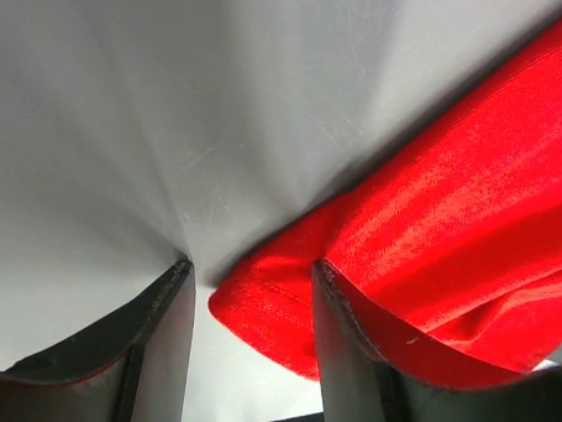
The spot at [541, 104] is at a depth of 0.117 meters.
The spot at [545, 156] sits 0.132 meters from the camera.
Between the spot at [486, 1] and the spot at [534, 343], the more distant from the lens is the spot at [534, 343].
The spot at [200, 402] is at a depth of 0.274 meters.
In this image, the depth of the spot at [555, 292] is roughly 0.190 meters.
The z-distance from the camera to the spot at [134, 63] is 0.088 meters.
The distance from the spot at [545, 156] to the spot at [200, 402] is 0.222 meters.
